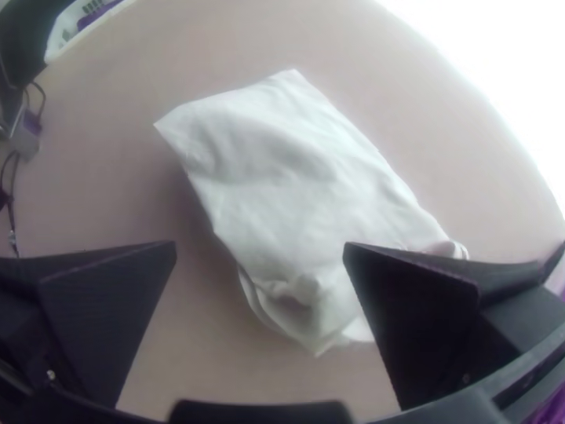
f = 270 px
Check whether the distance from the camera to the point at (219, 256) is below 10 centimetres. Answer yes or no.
no
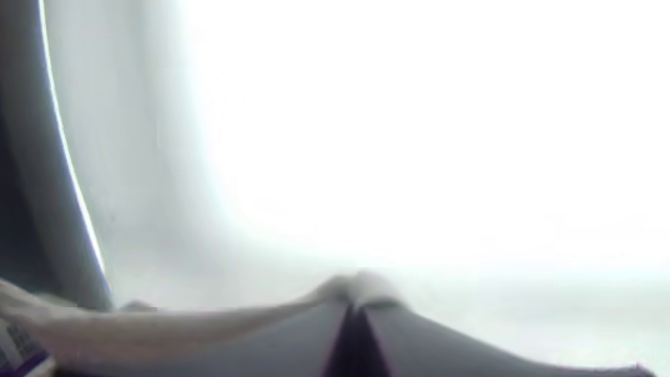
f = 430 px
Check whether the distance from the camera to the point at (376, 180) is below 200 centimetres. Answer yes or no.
yes
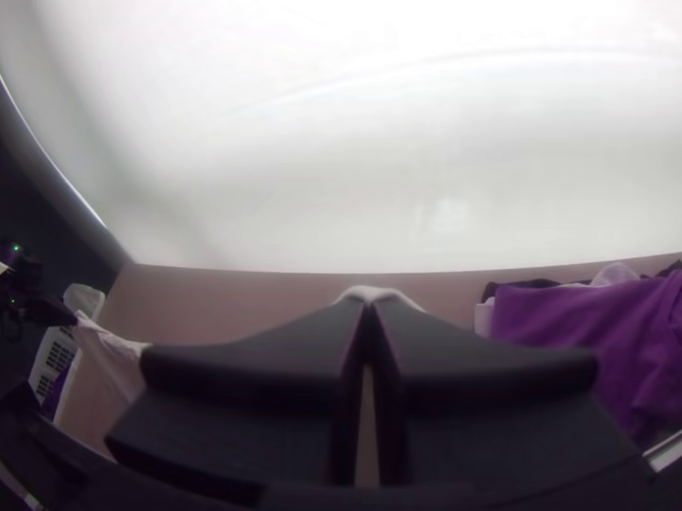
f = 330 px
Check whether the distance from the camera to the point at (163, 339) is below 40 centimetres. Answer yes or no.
no
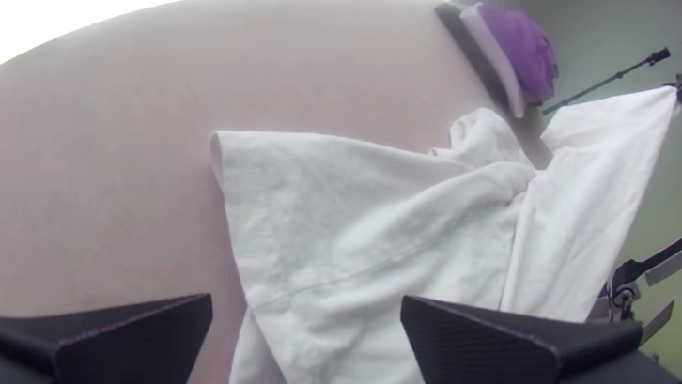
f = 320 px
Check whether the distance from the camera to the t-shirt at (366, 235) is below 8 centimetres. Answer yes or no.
no
